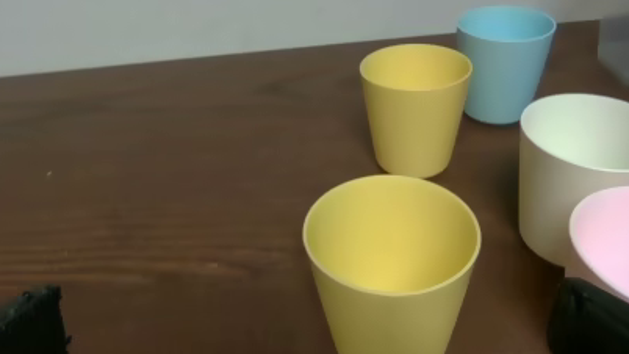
Prompt: Is the gripper pointing at the yellow cup seen at <391, 229> tightly enough, meaning within 43 mm? True or false?
Response: False

Prompt: Does the light blue cup seen at <506, 90> lie on the left-hand or right-hand side of the gripper?
Response: Right

Prompt: How far forward until the jaws are level with the light blue cup seen at <506, 90>? Report lengths in millimetres.
Response: 309 mm

